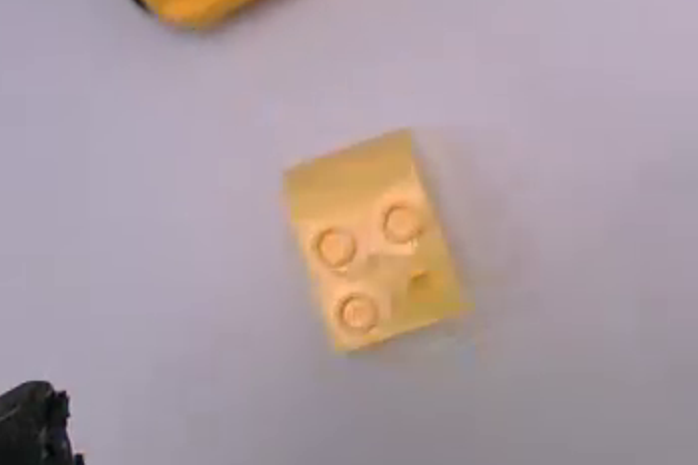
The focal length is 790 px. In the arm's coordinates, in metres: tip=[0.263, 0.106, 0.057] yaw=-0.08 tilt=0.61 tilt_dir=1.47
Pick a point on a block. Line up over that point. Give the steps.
Block: at (378, 241)
Going straight down, the gripper lands at: (449, 341)
Offset right in the picture ~ -0.015 m
Offset up in the picture ~ 0.024 m
Picture right, in the arm's axes = (cos(yaw), sin(yaw)) = (cos(-0.08), sin(-0.08)) = (0.997, -0.080)
Picture up, in the arm's axes = (-sin(yaw), cos(yaw)) = (0.080, 0.997)
Move = offset right * picture right + offset up * picture up = -0.015 * (0.997, -0.080) + 0.024 * (0.080, 0.997) = (-0.013, 0.025) m
Goal = tip + move = (0.263, 0.106) + (-0.013, 0.025) = (0.250, 0.131) m
Distance to move = sqrt((-0.013)**2 + 0.025**2) = 0.028 m
Lined up already (within 0.02 m)? 0.028 >= 0.02, so no
